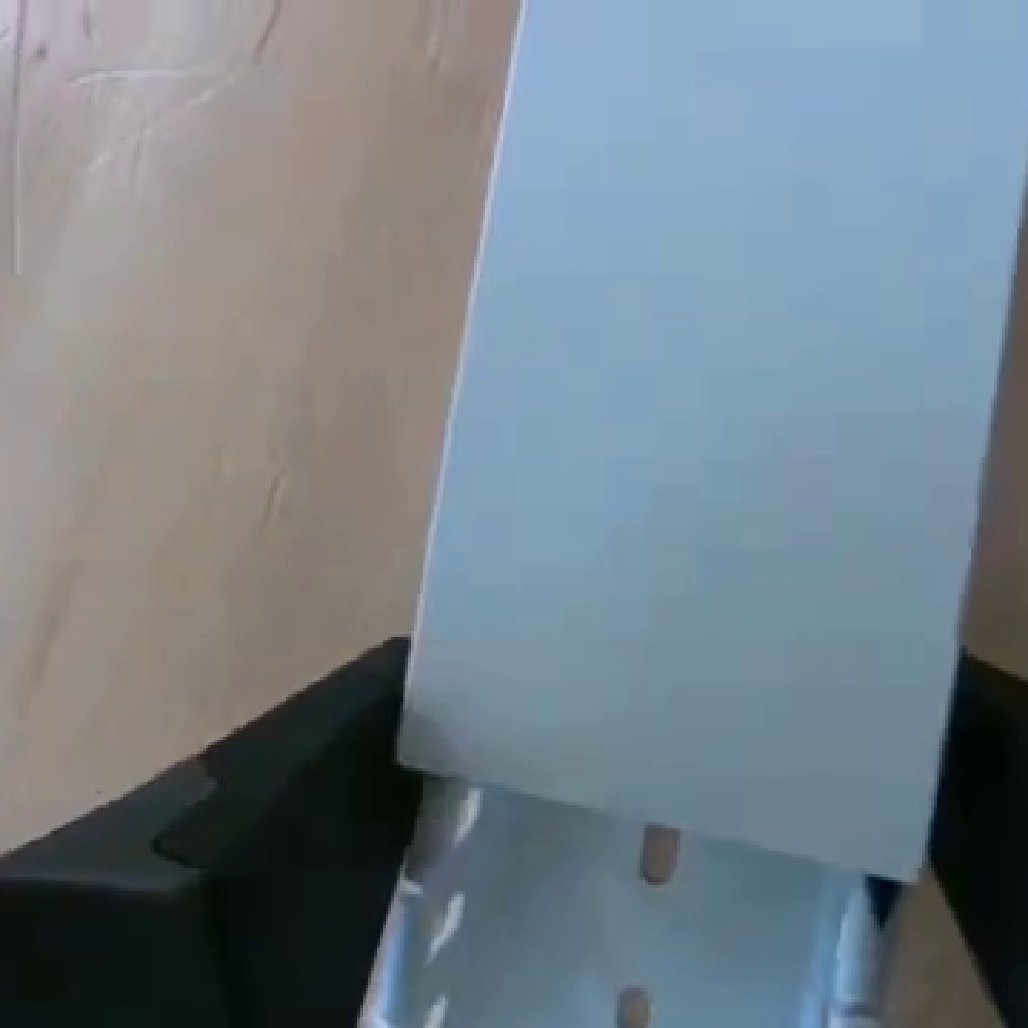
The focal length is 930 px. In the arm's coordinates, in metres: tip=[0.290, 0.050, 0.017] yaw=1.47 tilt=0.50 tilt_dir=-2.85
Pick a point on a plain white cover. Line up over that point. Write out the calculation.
Plain white cover: at (683, 672)
Where the gripper would land: (652, 683)
Error right in the picture ≈ 0.006 m
Error up in the picture ≈ 0.002 m
Picture right, in the arm's axes = (cos(yaw), sin(yaw)) = (cos(1.47), sin(1.47)) = (0.101, 0.995)
Picture up, in the arm's axes = (-sin(yaw), cos(yaw)) = (-0.995, 0.101)
Move = error right · picture right + error up · picture up = 0.006 · (0.101, 0.995) + 0.002 · (-0.995, 0.101) = (-0.001, 0.006) m
Goal = tip + move = (0.290, 0.050) + (-0.001, 0.006) = (0.289, 0.056) m
Length of the move = √((-0.001)² + 0.006²) = 0.006 m
Lined up already (within 0.02 m)? 0.006 < 0.02, so yes
